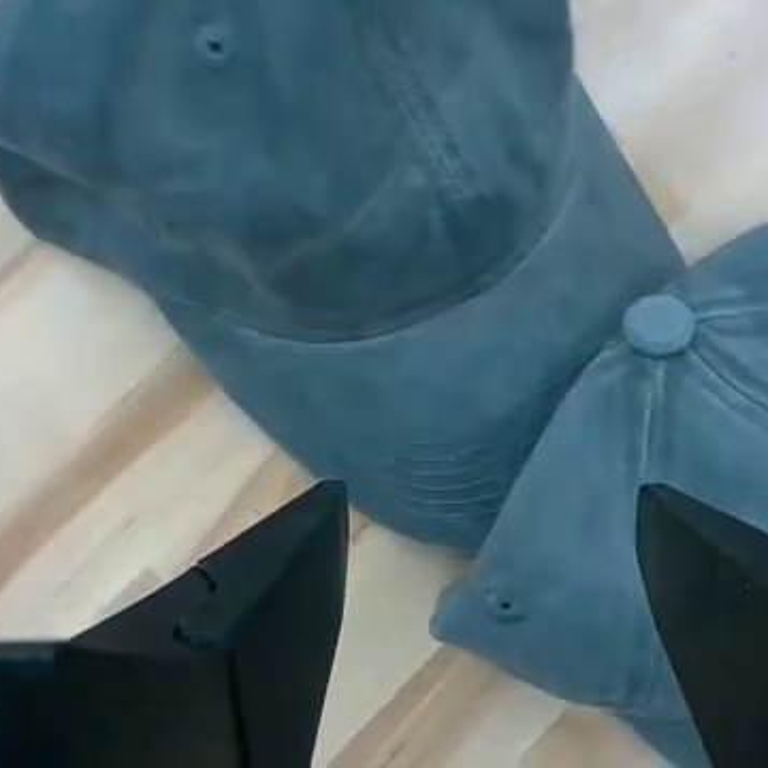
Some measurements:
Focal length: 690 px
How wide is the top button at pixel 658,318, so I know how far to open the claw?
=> 1.7 cm
